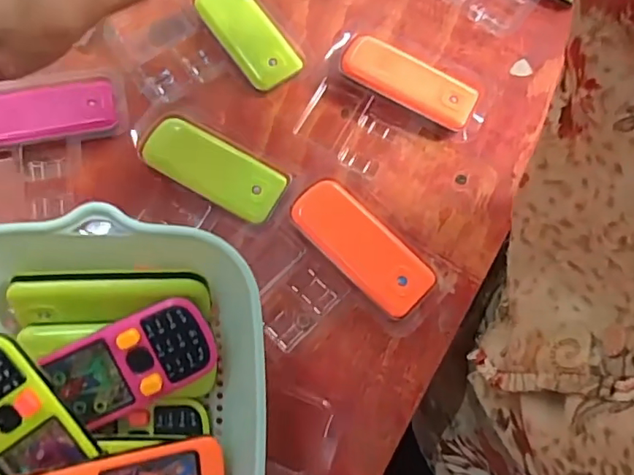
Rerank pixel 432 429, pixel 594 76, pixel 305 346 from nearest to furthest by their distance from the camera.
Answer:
pixel 594 76 → pixel 305 346 → pixel 432 429

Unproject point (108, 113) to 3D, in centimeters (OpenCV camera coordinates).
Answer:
(-16.0, -9.4, 39.1)

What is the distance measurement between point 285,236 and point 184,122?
11.5 cm

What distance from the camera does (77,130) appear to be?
38.4 centimetres

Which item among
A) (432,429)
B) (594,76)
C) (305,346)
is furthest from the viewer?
(432,429)

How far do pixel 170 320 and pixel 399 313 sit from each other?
159 millimetres

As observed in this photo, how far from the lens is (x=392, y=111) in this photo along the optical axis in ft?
1.37

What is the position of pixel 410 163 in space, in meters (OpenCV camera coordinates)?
(0.068, -0.055, 0.413)

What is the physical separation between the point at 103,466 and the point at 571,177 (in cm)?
26.0

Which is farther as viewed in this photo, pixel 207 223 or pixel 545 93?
pixel 545 93

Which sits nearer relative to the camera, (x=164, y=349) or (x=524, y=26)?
(x=164, y=349)

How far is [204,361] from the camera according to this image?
0.859ft

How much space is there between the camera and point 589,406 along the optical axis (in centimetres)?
25.9

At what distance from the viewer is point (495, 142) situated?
426 mm

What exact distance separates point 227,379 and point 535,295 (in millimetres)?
174

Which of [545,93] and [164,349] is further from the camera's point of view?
[545,93]

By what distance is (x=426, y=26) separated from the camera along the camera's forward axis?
45.9cm

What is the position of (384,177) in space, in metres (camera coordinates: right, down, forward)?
(0.047, -0.044, 0.402)

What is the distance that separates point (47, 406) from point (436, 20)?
0.41m

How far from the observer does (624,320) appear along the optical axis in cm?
26.8

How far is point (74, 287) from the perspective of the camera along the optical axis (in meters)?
0.26

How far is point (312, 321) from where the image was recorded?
35.8 centimetres

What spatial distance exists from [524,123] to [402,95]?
10.1cm
